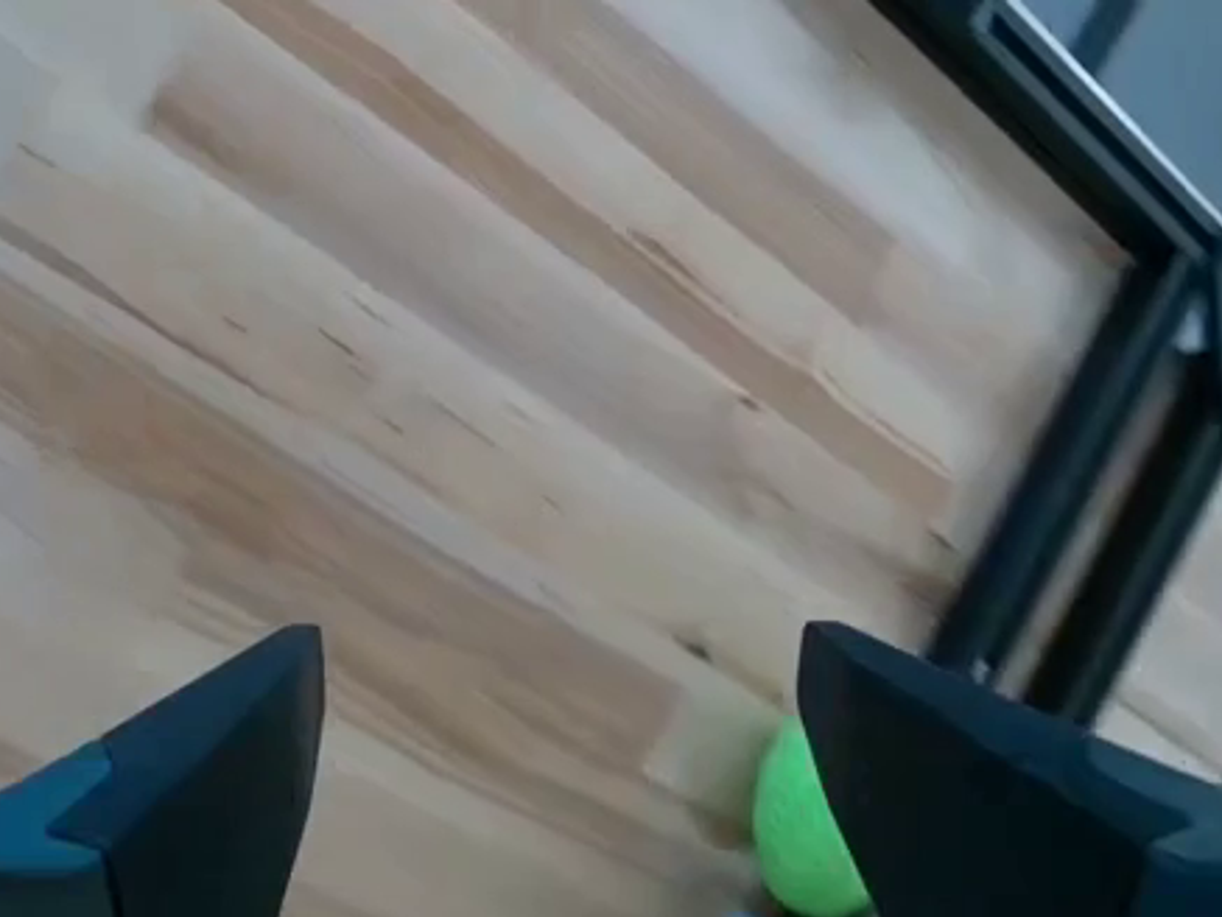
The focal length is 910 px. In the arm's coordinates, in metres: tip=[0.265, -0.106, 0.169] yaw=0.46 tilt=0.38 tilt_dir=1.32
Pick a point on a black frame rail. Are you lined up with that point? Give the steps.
Black frame rail: at (1089, 479)
Spot straight below the gripper: (367, 521)
Error right in the picture ~ 0.289 m
Error up in the picture ~ 0.012 m
Picture right, in the arm's axes = (cos(yaw), sin(yaw)) = (cos(0.46), sin(0.46)) = (0.896, 0.444)
Picture up, in the arm's axes = (-sin(yaw), cos(yaw)) = (-0.444, 0.896)
Move = error right * picture right + error up * picture up = 0.289 * (0.896, 0.444) + 0.012 * (-0.444, 0.896) = (0.254, 0.139) m
Target = tip + move = (0.265, -0.106) + (0.254, 0.139) = (0.519, 0.033) m
Length of the move = sqrt(0.254**2 + 0.139**2) = 0.290 m
Lined up (within 0.02 m)? 0.290 >= 0.02, so no
